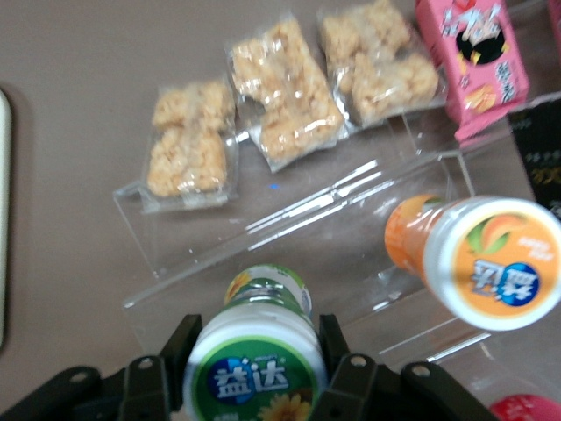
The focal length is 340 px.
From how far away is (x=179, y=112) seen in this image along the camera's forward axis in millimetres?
268

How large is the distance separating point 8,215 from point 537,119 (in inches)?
16.33

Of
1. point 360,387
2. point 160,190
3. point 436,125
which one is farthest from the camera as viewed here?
point 436,125

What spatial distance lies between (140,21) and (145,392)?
313mm

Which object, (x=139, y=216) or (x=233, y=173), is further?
(x=139, y=216)

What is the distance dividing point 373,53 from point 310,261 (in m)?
0.18

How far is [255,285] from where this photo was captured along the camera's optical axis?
0.18m

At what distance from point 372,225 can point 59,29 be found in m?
0.33

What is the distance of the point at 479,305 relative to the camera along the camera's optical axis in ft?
0.45

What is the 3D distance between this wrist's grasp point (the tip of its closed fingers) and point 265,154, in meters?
0.14

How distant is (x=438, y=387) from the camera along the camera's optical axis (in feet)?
0.30

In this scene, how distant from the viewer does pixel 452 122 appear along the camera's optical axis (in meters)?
0.30

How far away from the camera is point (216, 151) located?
24.9 centimetres

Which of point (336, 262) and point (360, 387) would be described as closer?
point (360, 387)

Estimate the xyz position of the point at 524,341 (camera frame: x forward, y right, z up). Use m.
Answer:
(0.308, 0.221, -0.120)

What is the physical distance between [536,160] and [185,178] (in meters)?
0.22

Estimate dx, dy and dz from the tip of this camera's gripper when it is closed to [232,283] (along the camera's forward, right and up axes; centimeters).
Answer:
(4.9, -2.1, 0.9)

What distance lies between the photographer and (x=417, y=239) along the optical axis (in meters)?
0.16

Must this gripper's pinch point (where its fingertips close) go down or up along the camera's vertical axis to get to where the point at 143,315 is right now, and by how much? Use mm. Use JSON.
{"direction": "down", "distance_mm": 43}

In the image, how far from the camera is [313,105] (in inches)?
9.77

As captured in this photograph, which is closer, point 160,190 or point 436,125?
point 160,190

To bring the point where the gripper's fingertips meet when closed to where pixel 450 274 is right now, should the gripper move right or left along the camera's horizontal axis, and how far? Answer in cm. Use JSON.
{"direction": "right", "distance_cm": 7.7}

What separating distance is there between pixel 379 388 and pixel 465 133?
21.4cm

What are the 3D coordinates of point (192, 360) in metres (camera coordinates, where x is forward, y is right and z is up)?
(0.122, -0.033, -0.054)

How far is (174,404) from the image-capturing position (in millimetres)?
112

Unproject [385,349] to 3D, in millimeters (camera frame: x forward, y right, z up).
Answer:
(310, 93, -128)

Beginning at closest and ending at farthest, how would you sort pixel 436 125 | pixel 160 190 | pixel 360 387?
pixel 360 387
pixel 160 190
pixel 436 125
